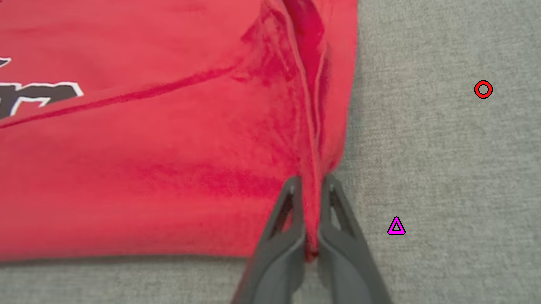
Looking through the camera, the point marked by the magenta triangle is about 11.3 centimetres away.
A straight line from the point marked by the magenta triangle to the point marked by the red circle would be 6.7 centimetres long.
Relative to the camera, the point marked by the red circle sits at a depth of 13.2 centimetres.
